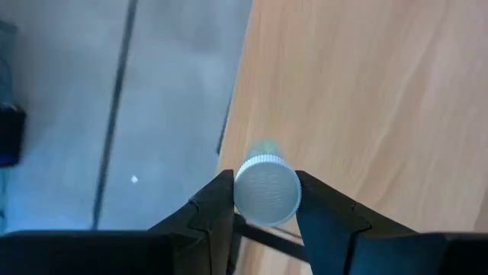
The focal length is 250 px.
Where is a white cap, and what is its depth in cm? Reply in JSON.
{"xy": [267, 183], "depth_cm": 8.9}
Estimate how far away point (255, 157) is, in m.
0.094
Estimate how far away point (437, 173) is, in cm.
17.1
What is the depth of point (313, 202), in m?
0.083
